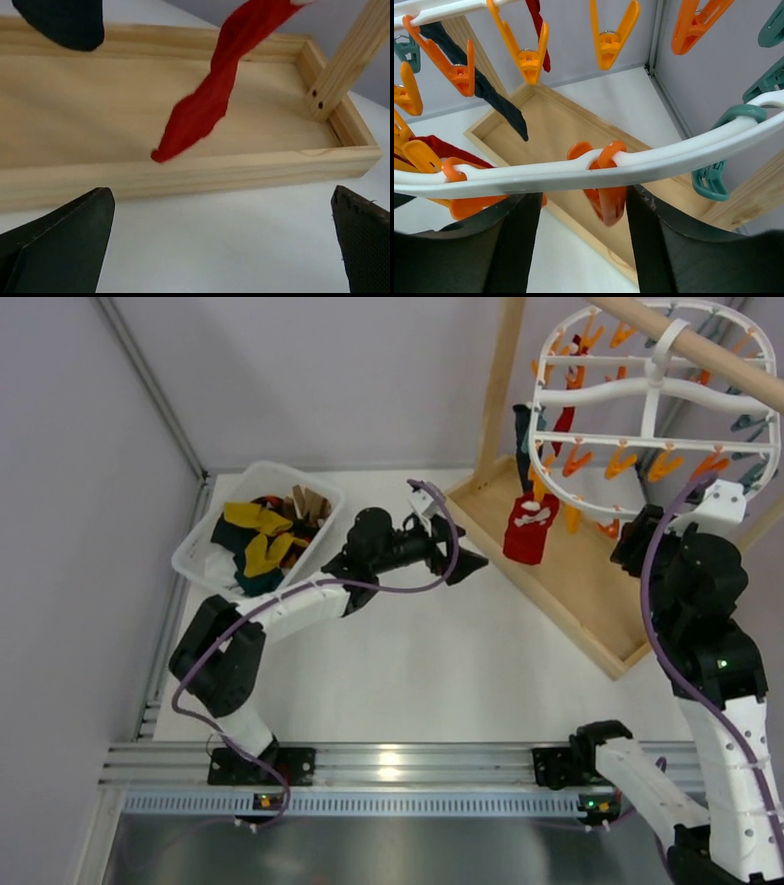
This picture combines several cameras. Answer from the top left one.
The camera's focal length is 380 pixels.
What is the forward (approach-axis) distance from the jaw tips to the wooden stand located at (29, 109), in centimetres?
22.3 centimetres more.
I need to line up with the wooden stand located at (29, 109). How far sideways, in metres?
0.216 metres left or so.
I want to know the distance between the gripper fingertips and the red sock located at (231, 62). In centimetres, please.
About 6.9 centimetres.
